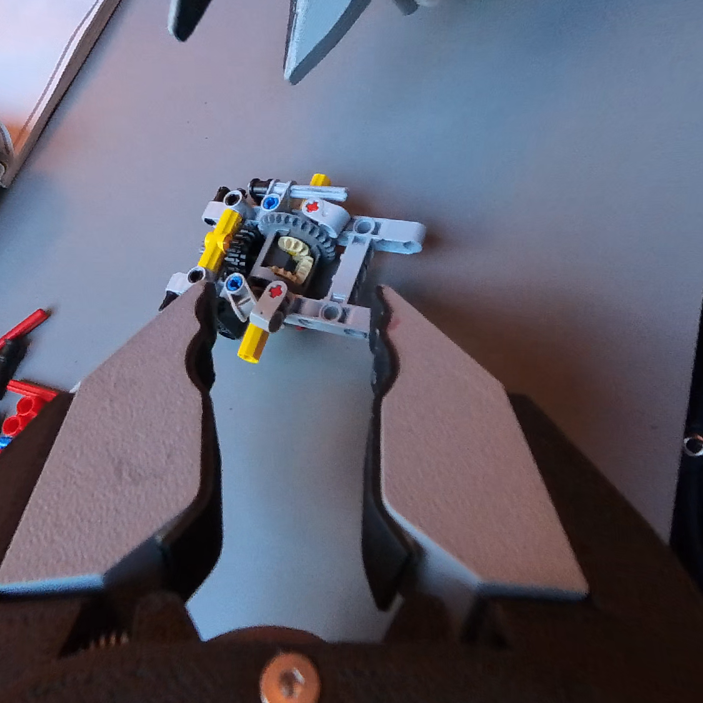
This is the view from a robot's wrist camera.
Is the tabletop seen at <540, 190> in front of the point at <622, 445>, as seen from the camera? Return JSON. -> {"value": false}
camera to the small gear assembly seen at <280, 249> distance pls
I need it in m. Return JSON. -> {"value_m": 0.167}
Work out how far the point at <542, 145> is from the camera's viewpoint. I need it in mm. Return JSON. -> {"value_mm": 194}
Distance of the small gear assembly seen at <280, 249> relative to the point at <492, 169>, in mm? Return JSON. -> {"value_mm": 87}
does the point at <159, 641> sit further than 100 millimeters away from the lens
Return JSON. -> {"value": false}
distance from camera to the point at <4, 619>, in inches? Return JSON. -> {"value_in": 2.2}
